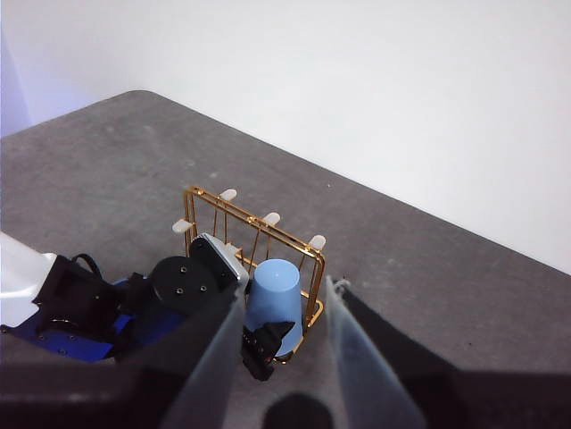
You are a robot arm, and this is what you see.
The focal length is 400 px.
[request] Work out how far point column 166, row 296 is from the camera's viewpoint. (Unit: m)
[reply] 0.328 meters.
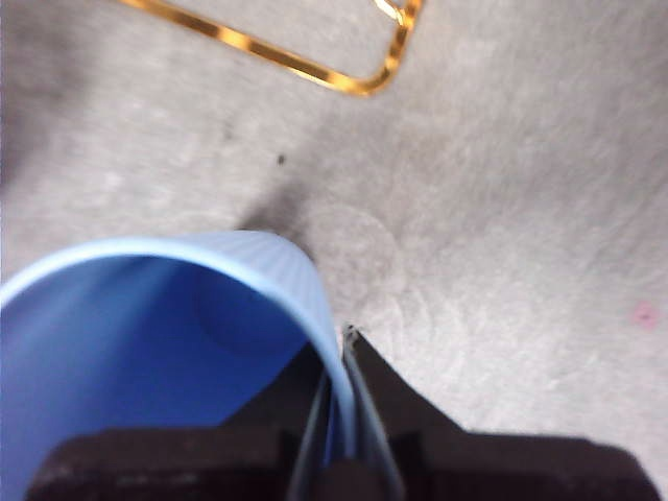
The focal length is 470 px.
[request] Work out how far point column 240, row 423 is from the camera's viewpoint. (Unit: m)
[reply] 0.081 meters.
